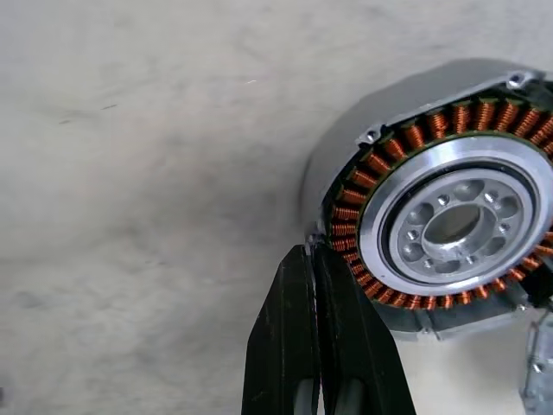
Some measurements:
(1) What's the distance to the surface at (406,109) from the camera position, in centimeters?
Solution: 9 cm.
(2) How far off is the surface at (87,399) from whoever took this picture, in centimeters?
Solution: 14 cm.
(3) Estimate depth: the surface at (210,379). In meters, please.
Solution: 0.15 m.
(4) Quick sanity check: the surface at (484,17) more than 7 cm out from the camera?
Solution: Yes.
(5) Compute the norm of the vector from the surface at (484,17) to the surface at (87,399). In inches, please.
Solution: 8 in.
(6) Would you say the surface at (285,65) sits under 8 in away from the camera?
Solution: Yes.
